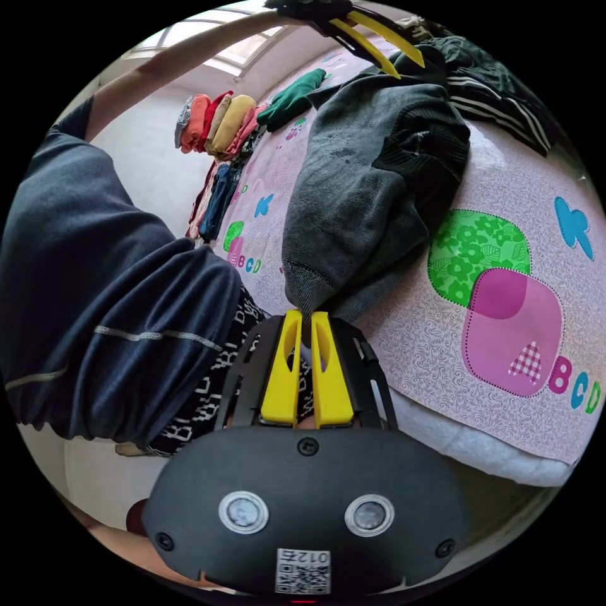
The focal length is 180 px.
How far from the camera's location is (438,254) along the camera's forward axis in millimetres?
177

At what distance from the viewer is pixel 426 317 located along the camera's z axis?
18.1 centimetres

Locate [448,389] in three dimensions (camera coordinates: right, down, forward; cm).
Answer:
(16.5, 9.2, 14.5)

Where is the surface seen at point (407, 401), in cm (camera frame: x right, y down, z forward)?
(13.0, 11.6, 17.8)

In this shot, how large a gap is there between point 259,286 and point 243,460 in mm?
419

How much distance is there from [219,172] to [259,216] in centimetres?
57.9

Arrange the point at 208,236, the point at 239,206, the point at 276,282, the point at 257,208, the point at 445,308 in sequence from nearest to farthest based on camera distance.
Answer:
1. the point at 445,308
2. the point at 276,282
3. the point at 257,208
4. the point at 239,206
5. the point at 208,236

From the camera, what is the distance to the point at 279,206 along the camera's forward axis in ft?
1.440

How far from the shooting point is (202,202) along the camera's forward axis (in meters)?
1.427

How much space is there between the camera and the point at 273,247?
420 mm

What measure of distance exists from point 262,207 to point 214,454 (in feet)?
1.991

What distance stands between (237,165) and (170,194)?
1491mm

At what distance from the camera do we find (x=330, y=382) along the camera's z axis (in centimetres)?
7.0

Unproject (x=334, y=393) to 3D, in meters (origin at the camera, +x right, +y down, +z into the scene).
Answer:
(0.013, 0.034, 0.066)

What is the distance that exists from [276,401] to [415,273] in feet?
0.725

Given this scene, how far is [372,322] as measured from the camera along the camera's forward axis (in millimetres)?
232

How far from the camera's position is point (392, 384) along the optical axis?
7.64 inches

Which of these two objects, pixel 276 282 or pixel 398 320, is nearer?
pixel 398 320

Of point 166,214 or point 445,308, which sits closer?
point 445,308

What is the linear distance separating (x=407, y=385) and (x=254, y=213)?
2.060ft

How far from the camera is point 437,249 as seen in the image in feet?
0.589

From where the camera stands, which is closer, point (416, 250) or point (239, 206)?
point (416, 250)

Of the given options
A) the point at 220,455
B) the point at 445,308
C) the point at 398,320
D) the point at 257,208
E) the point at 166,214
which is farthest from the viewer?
the point at 166,214
